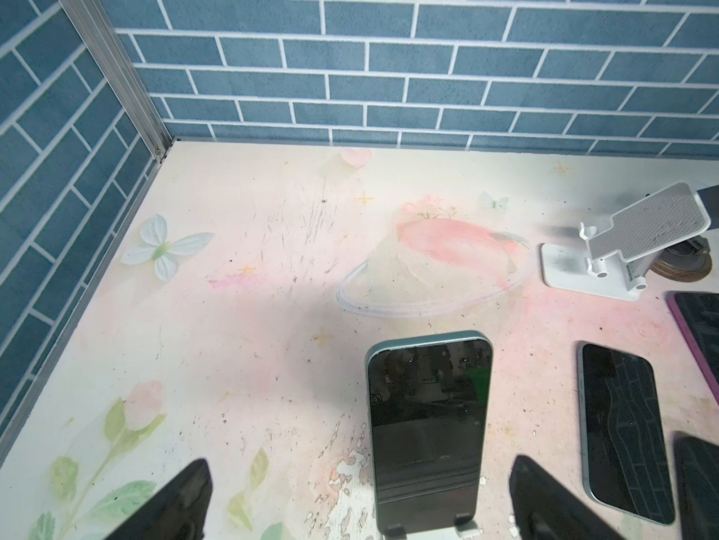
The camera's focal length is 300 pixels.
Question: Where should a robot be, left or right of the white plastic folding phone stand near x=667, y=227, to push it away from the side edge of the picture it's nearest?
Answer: right

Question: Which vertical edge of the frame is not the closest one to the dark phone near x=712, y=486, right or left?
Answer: left

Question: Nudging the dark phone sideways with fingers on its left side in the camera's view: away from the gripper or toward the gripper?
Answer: away from the gripper

